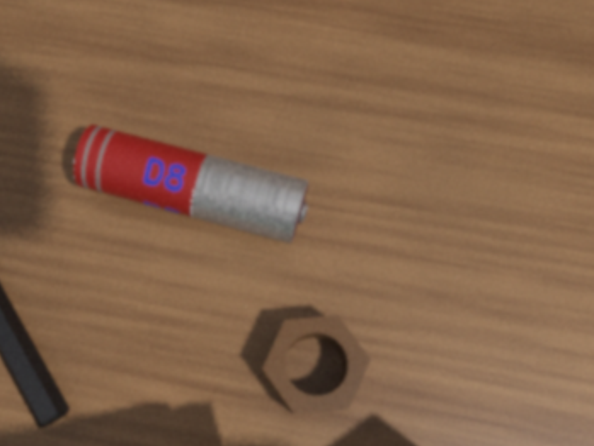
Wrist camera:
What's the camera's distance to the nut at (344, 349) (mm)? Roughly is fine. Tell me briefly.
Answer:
Close to 138mm.
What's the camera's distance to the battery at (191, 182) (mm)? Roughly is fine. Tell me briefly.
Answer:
Close to 142mm.
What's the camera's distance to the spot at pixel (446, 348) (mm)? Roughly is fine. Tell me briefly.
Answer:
Close to 149mm.
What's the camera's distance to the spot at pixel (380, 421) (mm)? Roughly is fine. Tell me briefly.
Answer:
Close to 144mm.
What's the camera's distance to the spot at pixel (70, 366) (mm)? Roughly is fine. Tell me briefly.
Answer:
Close to 143mm.
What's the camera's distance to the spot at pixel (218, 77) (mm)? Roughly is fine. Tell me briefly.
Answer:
Close to 164mm.
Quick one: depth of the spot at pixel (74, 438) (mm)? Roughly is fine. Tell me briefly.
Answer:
Roughly 139mm.
